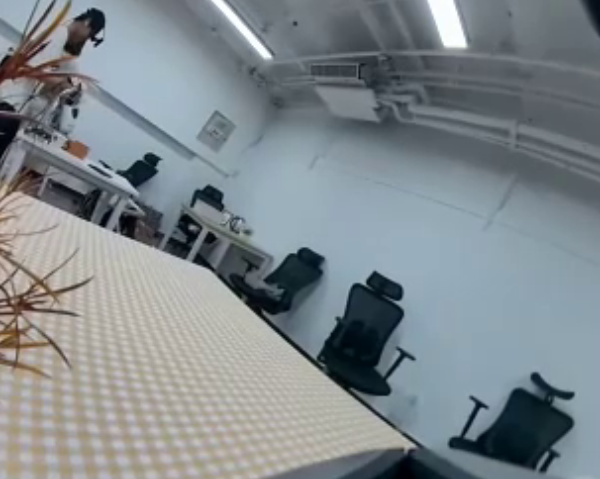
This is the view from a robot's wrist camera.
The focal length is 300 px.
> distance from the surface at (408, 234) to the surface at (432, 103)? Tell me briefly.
It comes to 5.0 ft.
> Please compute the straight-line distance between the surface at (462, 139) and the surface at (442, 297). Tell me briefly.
About 6.0 ft, straight-line.
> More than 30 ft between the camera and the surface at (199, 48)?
no
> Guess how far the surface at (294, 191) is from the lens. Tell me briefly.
It's 13.8 ft away.
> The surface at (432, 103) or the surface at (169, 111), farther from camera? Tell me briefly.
Farther: the surface at (169, 111)
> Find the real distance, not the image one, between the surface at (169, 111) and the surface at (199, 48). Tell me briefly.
roughly 3.3 ft
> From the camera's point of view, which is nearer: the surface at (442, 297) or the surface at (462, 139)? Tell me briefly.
Going with the surface at (442, 297).
